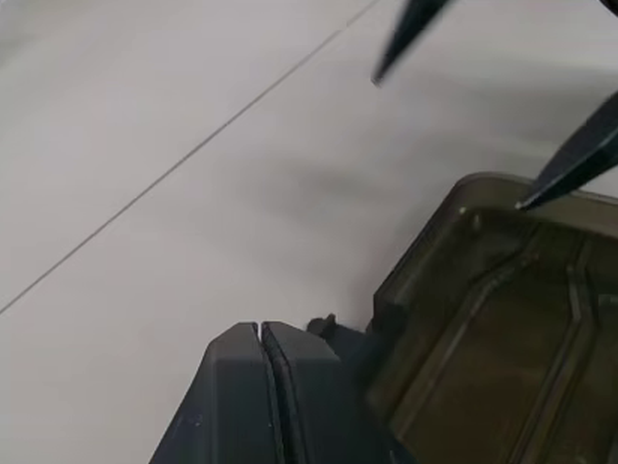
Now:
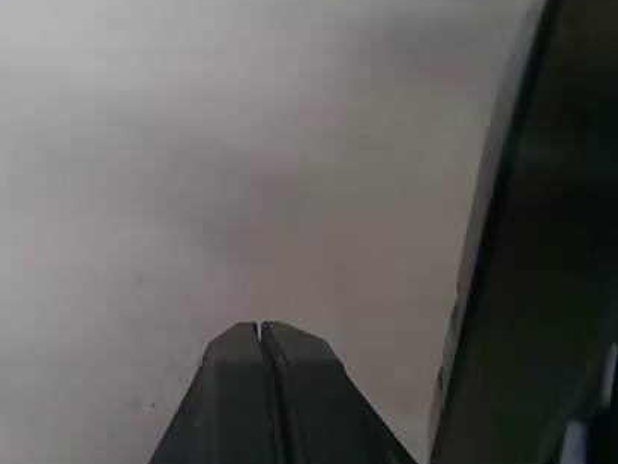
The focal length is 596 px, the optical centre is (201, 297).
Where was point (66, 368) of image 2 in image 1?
out of view
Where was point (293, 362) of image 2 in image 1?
on the gripper
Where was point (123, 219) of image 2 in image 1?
out of view
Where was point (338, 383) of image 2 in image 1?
on the gripper
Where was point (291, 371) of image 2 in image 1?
on the gripper
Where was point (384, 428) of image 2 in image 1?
on the gripper
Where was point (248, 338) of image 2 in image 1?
on the gripper
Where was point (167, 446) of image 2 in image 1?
on the gripper
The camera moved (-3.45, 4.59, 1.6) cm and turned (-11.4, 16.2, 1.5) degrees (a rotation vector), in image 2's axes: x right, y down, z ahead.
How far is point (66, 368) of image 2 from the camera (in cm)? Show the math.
Same point in image 1: out of view, so can't triangulate
Depth by eye ≈ 12.3 cm
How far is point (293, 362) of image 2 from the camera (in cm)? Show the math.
Same point in image 1: it moves with the camera, so can't triangulate
Depth by eye ≈ 7.5 cm
